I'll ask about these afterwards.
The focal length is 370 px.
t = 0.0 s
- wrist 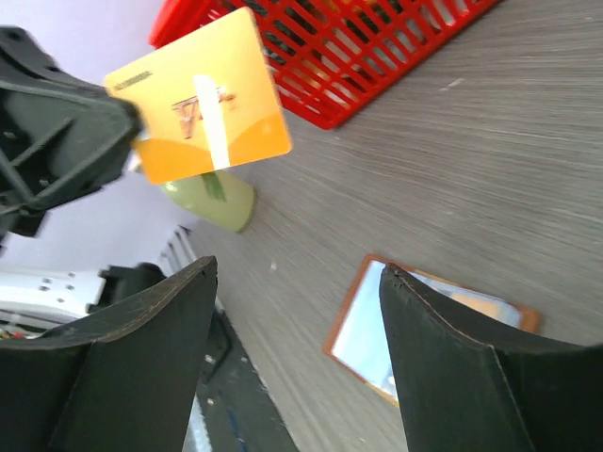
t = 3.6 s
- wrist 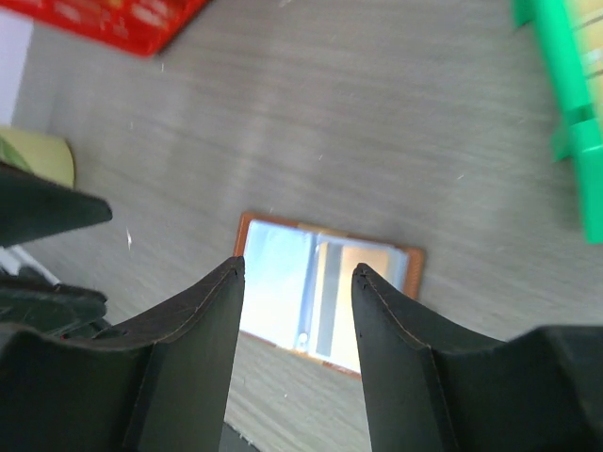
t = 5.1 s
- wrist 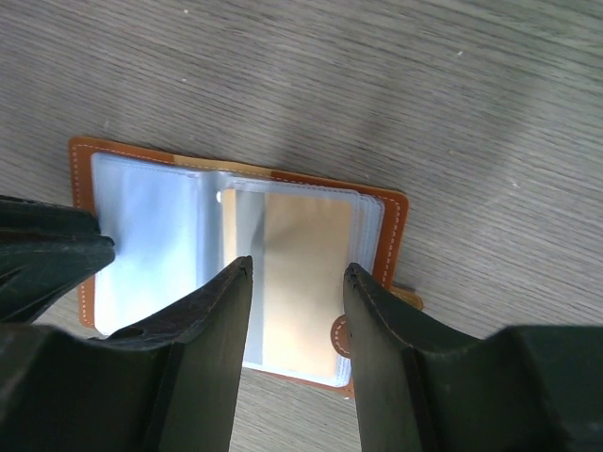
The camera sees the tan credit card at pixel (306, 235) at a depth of 157 millimetres.
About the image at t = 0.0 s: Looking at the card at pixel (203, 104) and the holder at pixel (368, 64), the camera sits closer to the card.
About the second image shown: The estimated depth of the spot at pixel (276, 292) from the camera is 301 millimetres.
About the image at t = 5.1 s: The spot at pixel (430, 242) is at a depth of 152 millimetres.
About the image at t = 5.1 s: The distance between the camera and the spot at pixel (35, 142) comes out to 179 millimetres.
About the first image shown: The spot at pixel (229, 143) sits 156 millimetres from the camera.
